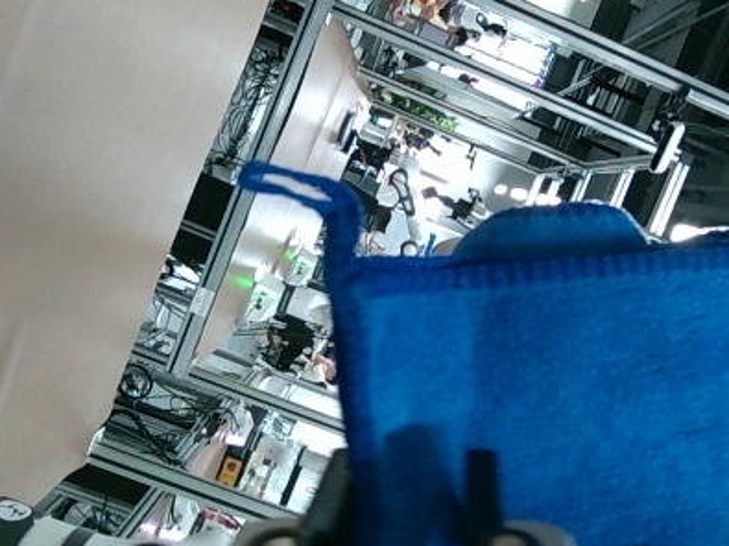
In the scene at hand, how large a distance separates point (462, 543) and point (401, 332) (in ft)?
0.15

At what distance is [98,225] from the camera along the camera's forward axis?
3.670 feet

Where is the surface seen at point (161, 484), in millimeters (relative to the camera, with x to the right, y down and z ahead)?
(-450, 473, 1693)

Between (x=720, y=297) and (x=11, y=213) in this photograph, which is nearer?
(x=720, y=297)

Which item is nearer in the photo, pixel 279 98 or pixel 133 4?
pixel 133 4

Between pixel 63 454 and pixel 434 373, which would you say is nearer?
pixel 434 373

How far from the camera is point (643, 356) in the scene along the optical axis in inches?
5.93

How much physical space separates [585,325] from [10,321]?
0.96 m

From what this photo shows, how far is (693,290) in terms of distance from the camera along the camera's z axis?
0.497ft

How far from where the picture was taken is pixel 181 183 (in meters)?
1.43

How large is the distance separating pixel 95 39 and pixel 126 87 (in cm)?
13.9

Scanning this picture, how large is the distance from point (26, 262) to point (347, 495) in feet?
2.96

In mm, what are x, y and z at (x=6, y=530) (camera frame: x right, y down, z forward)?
(-410, 297, 895)

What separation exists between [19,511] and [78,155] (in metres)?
0.44

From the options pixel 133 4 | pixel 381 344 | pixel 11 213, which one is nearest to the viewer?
pixel 381 344

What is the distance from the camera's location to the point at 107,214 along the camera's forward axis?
114.2 cm

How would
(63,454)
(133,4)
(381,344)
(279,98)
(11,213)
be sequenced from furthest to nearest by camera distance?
(279,98) > (63,454) > (133,4) > (11,213) > (381,344)

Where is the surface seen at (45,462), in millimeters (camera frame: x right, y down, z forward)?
(-554, 330, 1344)

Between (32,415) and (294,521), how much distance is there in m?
1.17

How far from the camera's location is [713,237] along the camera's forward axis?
15.5 centimetres

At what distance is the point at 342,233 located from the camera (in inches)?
5.63

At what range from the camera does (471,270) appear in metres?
0.15

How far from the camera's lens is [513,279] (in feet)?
0.49
